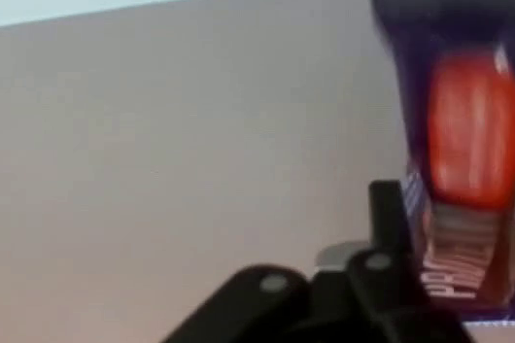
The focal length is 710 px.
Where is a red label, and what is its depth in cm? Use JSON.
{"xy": [473, 102], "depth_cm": 14.8}
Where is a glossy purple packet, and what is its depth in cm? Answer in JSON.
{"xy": [495, 27], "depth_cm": 14.7}
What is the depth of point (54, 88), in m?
0.167
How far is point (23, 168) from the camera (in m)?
0.187
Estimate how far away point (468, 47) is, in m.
0.148
